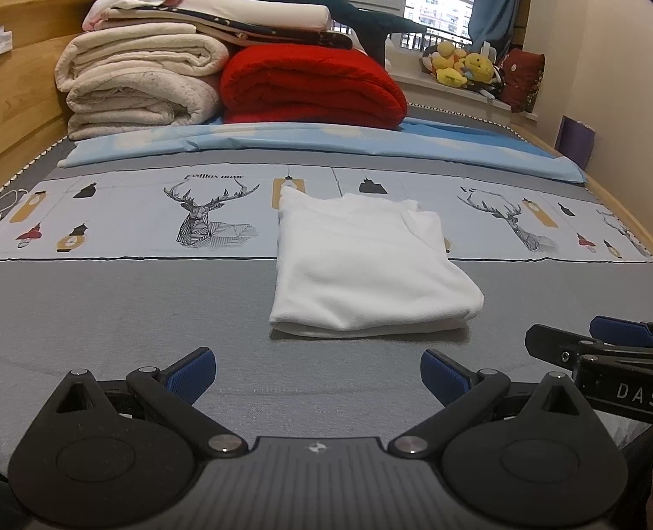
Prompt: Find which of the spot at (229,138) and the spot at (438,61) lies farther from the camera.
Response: The spot at (438,61)

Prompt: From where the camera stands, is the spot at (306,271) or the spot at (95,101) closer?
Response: The spot at (306,271)

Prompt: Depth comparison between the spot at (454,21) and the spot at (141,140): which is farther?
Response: The spot at (454,21)

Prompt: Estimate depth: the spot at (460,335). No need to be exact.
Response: 0.35 m

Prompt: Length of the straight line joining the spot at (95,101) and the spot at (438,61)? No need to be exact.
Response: 1.57 m

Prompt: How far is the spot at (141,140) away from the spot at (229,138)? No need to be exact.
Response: 0.27 m

